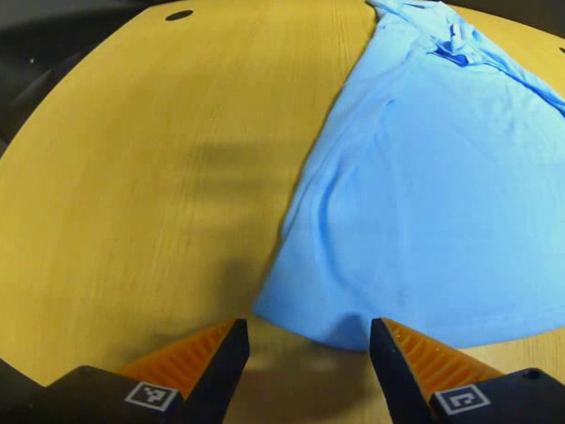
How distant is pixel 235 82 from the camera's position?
261mm

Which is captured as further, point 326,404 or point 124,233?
point 124,233

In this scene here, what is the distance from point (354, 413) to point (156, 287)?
5.34 inches

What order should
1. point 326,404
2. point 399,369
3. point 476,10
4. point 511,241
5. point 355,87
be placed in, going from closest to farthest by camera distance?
point 399,369 → point 326,404 → point 511,241 → point 355,87 → point 476,10

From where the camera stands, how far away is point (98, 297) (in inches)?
6.23

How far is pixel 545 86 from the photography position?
0.737ft

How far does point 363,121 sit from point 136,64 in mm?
301

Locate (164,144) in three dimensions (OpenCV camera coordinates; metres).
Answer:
(-0.095, -0.059, 0.220)

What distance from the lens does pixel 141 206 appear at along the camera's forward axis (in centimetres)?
19.0

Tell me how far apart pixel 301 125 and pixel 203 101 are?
9.8 centimetres

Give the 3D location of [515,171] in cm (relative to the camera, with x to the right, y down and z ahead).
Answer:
(18.4, -3.4, 18.2)

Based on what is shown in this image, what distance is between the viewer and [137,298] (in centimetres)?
15.8

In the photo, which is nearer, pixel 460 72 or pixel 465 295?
pixel 465 295

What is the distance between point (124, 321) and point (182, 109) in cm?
20.1

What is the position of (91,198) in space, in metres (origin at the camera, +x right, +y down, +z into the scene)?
(-0.149, -0.009, 0.197)

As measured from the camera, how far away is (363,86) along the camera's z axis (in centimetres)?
23.2

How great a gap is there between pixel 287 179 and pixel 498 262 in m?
0.153

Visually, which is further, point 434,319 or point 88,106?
point 88,106

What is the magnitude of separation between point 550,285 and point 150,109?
370 mm

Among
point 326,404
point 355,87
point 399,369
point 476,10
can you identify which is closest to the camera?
point 399,369

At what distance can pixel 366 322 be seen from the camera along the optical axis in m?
0.145

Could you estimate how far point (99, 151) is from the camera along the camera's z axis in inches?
8.77

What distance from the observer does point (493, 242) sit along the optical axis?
6.19 inches
